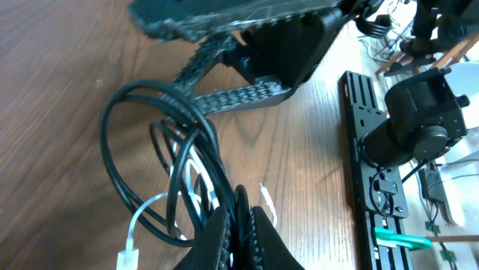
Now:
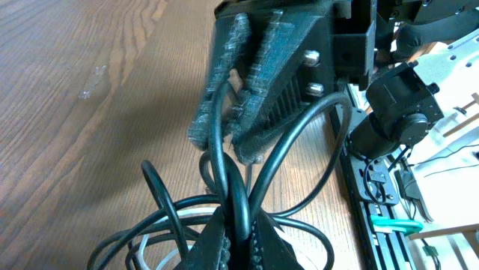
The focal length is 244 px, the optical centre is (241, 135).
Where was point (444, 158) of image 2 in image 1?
[476, 161]
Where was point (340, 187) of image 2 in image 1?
[347, 193]
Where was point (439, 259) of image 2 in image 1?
[457, 264]
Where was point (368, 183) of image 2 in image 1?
[376, 193]
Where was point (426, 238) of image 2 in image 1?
[445, 242]
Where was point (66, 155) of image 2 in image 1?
[76, 143]
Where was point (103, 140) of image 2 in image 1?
[112, 130]
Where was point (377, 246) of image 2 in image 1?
[377, 260]
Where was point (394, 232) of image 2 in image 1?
[399, 246]
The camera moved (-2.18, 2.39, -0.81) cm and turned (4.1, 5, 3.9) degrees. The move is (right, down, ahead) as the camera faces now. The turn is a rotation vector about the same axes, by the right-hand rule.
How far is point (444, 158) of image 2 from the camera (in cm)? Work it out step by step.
In image 1: (476, 161)
Lens distortion: small
Corrected for the turn = (476, 161) rotated by (-4.1, -5, -3.9) degrees = (441, 162)
Shift in y = 162 - 158 = 4 px, too small to triangulate
Estimated depth ~ 196.2 cm
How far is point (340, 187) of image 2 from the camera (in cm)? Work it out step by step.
In image 1: (347, 193)
Lens distortion: small
Corrected for the turn = (347, 193) rotated by (-4.1, -5, -3.9) degrees = (328, 203)
Shift in y = 203 - 187 = 16 px
Pixels from centre = 203 - 135 = 68 px
Depth = (focal length * move down - pixels from centre * move ahead) / shift = (244 * 2.39 - 68 * (-0.81)) / 16 = (583.16 - (-55.08)) / 16 = 638.24 / 16 = 39.9 cm
